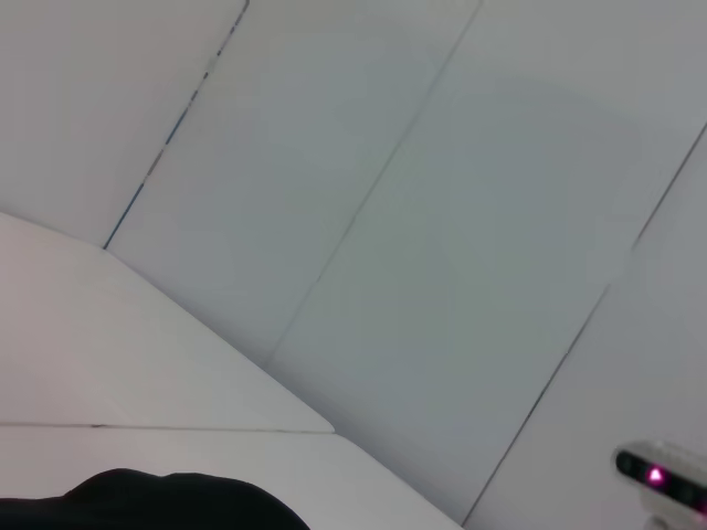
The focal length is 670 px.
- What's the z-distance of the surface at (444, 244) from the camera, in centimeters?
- Somewhere near 95.5 centimeters.
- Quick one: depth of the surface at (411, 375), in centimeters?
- 94.1 centimeters or so.
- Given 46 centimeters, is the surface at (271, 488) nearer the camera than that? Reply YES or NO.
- NO
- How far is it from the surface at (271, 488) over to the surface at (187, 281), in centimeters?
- I'd say 53.9 centimeters.
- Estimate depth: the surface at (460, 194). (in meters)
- About 0.959 meters from the camera.
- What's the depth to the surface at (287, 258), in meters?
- About 1.041 meters from the camera.
